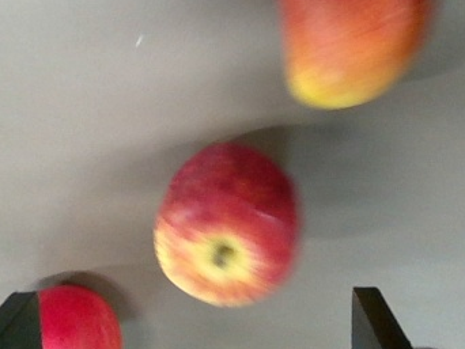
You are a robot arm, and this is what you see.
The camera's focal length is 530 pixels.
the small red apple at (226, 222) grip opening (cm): 6.2
